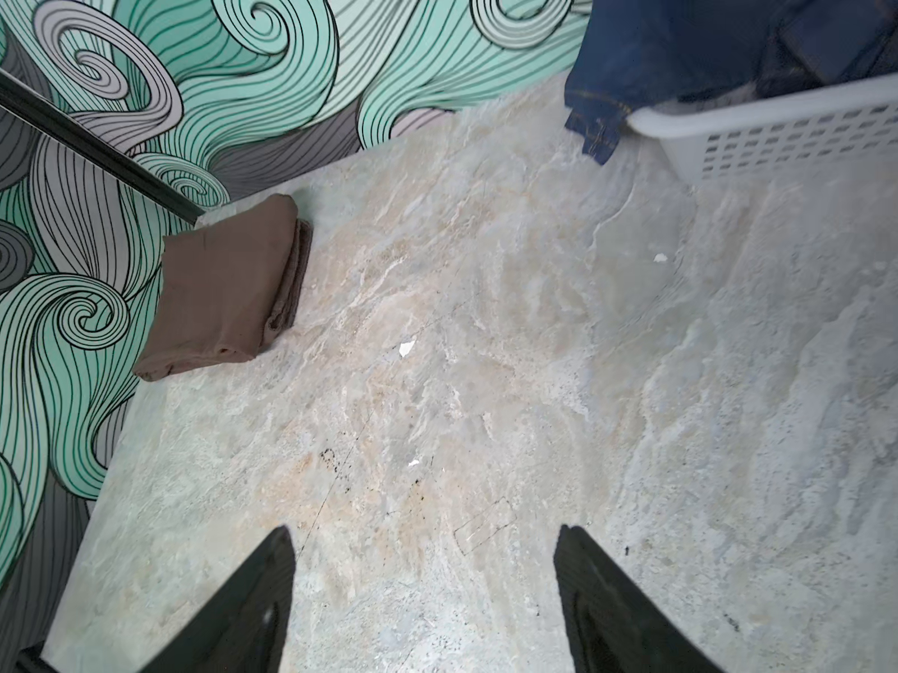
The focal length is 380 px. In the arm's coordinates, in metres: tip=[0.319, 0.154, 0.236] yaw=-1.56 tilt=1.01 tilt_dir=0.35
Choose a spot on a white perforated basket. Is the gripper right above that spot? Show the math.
White perforated basket: pixel (866, 120)
Where the gripper would land: (565, 537)
Gap right in the image ~ 0.212 m
Gap up in the image ~ 0.202 m
Image right, in the arm's axes = (cos(yaw), sin(yaw)) = (cos(-1.56), sin(-1.56)) = (0.011, -1.000)
Image up, in the arm's axes = (-sin(yaw), cos(yaw)) = (1.000, 0.011)
Move = gap right * image right + gap up * image up = 0.212 * (0.011, -1.000) + 0.202 * (1.000, 0.011) = (0.204, -0.210) m
Target = tip + move = (0.319, 0.154) + (0.204, -0.210) = (0.523, -0.056) m
Distance to move = sqrt(0.204**2 + (-0.210)**2) = 0.293 m
Lined up (within 0.02 m)? 0.293 >= 0.02, so no
